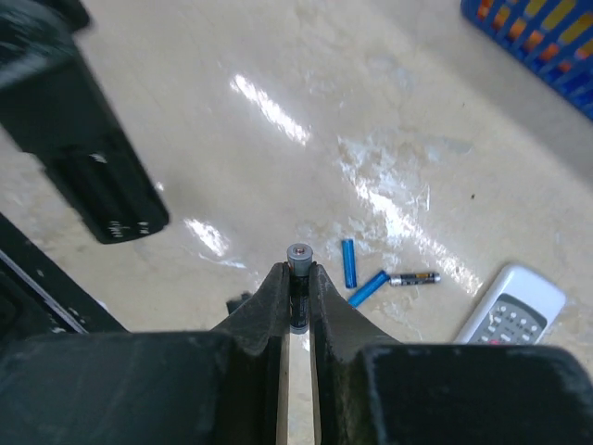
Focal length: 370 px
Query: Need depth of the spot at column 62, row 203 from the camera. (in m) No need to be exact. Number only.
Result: 0.35
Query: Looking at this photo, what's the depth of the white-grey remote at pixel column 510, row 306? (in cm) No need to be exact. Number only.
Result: 30
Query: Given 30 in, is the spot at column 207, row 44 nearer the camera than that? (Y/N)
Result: Y.
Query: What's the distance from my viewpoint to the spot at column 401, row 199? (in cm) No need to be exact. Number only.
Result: 32
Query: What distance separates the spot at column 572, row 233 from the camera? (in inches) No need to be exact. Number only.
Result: 12
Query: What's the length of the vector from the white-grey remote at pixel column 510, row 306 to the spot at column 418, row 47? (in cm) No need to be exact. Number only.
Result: 23
